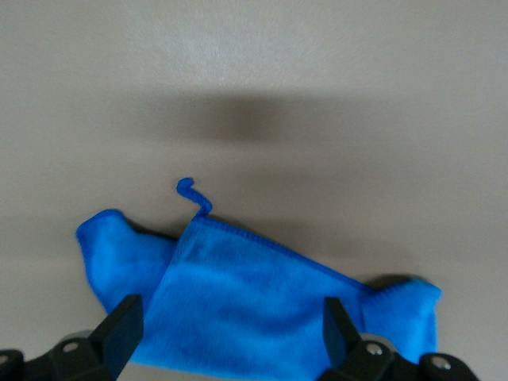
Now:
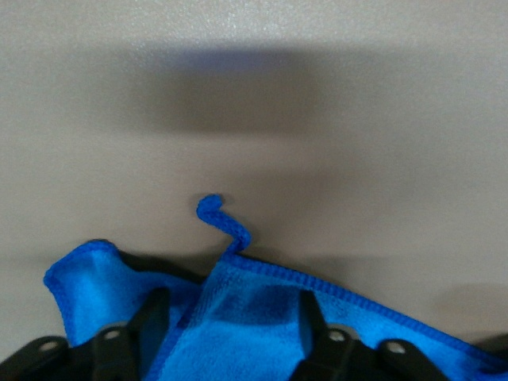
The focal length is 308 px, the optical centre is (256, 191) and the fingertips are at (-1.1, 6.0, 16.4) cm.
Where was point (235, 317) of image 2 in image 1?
[201, 261]
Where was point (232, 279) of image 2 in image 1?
[198, 231]
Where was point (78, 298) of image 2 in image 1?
[96, 248]
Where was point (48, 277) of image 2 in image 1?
[77, 232]
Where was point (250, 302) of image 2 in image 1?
[211, 249]
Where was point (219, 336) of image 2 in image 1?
[191, 276]
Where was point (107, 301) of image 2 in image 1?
[116, 249]
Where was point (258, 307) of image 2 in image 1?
[216, 253]
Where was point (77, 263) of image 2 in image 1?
[96, 225]
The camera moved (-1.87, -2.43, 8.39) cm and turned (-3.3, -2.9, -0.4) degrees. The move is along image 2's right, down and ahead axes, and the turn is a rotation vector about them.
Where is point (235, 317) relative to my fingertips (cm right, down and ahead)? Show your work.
Match in image 1: (201, 261)
Lens distortion: small
With the camera's turn undone = (201, 261) rotated by (3.3, 2.9, 0.4) degrees = (217, 242)
Disparity in y = 242 − 317 = -75 px
Pixels from centre = 242 − 191 = 51 px
Depth = (focal length × move down − pixels from centre × move ahead) ÷ disparity = (308 × (-2.43) − 51 × 8.39) ÷ (-75) = (-748.44 − 427.89) ÷ (-75) = -1176.33 ÷ (-75) = 15.7 cm
Right of the camera = (x − centre x) × depth ÷ focal length = (235 − 256) × 15.7 ÷ 308 = -1.1 cm
Down from the camera = (y − centre y) × depth ÷ focal length = (317 − 191) × 15.7 ÷ 308 = 6.4 cm
From the fingertips = (right, down, depth) − fingertips = (-1.1, 6.4, 15.7) − (-1.1, 6.0, 16.4) = (0.0, 0.4, -0.7) cm
Between the fingers? yes
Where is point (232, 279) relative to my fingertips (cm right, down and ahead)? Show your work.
Match in image 1: (198, 231)
Lens distortion: small
With the camera's turn undone = (198, 231) rotated by (3.3, 2.9, 0.4) degrees = (214, 212)
Disparity in y = 212 − 279 = -67 px
Pixels from centre = 212 − 191 = 21 px
Depth = (focal length × move down − pixels from centre × move ahead) ÷ disparity = (308 × (-2.43) − 21 × 8.39) ÷ (-67) = (-748.44 − 176.19) ÷ (-67) = -924.63 ÷ (-67) = 13.8 cm
Right of the camera = (x − centre x) × depth ÷ focal length = (232 − 256) × 13.8 ÷ 308 = -1.1 cm
Down from the camera = (y − centre y) × depth ÷ focal length = (279 − 191) × 13.8 ÷ 308 = 3.9 cm
From the fingertips = (right, down, depth) − fingertips = (-1.1, 3.9, 13.8) − (-1.1, 6.0, 16.4) = (0.0, -2.1, -2.6) cm
Between the fingers? no
